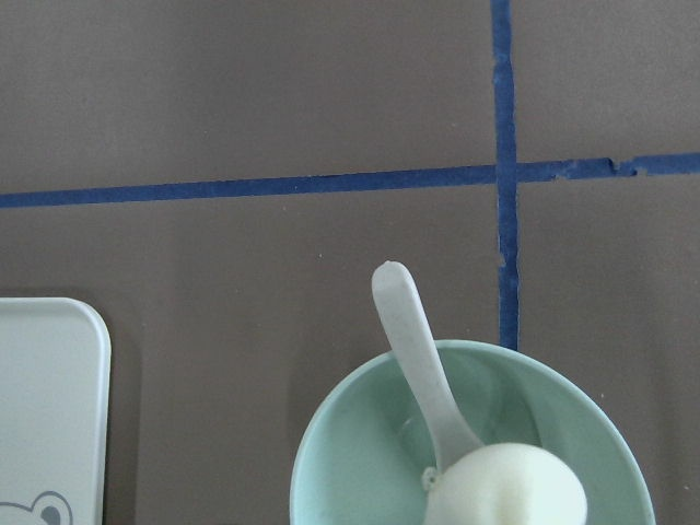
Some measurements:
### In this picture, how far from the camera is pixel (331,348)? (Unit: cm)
about 27.1cm

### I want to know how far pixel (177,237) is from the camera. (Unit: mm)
about 305mm

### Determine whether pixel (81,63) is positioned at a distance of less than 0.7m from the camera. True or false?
true

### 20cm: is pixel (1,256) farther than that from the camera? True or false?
true

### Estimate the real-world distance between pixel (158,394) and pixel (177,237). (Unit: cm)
about 9.3cm

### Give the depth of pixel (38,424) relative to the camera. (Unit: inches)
about 12.4in

